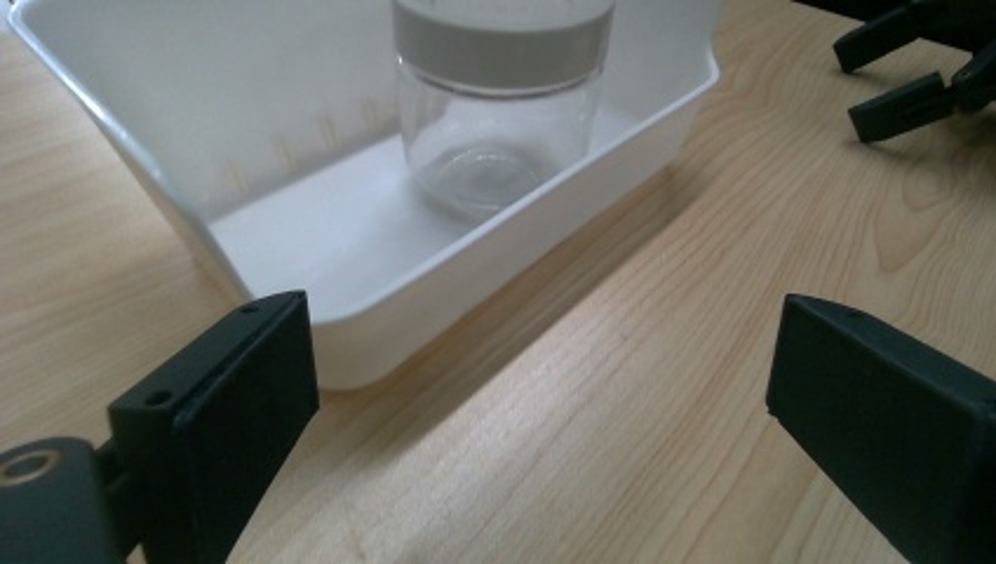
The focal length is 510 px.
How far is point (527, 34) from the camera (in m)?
0.153
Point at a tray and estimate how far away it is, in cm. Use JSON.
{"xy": [386, 318], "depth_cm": 14.3}
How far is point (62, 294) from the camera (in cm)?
19.9
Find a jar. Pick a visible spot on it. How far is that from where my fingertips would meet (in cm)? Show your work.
Where the fingertips would meet: pixel (541, 316), depth ~ 11.4 cm
Jar: pixel (501, 106), depth ~ 17.0 cm
Forward = object depth - fingertip depth = 17.0 - 11.4 = 5.6 cm
Right of the fingertips ~ -0.8 cm
Down from the fingertips ~ -6.6 cm
Distance = sqrt(forward**2 + right**2 + down**2) = sqrt(5.6**2 + (-0.8)**2 + (-6.6)**2) = 8.7 cm
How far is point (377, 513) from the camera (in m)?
0.149
